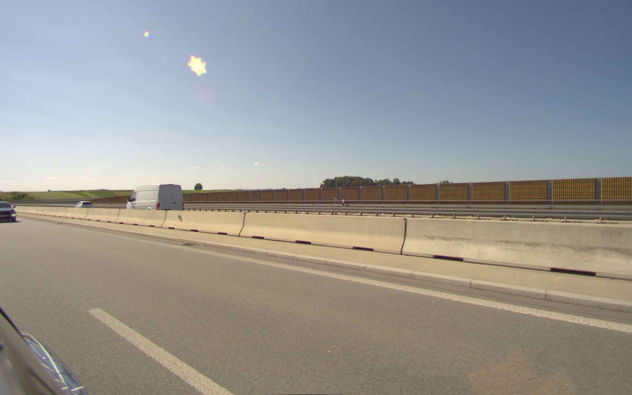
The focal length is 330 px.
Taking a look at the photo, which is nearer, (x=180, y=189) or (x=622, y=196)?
(x=622, y=196)

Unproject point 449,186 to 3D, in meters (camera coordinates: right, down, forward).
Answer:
(8.84, -0.63, 21.04)

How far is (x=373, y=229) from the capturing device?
7993 mm

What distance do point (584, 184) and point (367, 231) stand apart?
15149 millimetres

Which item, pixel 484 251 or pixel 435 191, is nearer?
pixel 484 251

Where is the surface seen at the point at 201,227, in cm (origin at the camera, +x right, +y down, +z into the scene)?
(-432, 121, 1297)

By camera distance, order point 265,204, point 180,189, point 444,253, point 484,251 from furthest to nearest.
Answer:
point 265,204 > point 180,189 > point 444,253 > point 484,251

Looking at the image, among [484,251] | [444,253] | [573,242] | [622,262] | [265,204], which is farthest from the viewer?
[265,204]

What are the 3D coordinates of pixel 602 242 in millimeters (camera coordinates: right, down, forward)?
(4660, 716, 5242)

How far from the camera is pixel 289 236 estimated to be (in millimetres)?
9677

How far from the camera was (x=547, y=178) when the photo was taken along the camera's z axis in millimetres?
17663

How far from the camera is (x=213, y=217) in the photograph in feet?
41.5

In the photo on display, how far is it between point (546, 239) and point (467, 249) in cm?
129

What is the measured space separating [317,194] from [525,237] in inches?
892

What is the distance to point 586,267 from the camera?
5.24 meters

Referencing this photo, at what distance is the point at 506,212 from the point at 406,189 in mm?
6666

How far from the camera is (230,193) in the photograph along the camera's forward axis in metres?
36.7

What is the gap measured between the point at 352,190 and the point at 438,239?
18995 millimetres

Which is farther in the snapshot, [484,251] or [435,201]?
[435,201]

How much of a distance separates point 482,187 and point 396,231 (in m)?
14.8

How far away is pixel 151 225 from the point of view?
1584 centimetres

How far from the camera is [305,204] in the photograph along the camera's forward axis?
29207 millimetres

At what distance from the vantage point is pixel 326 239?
8.79 metres
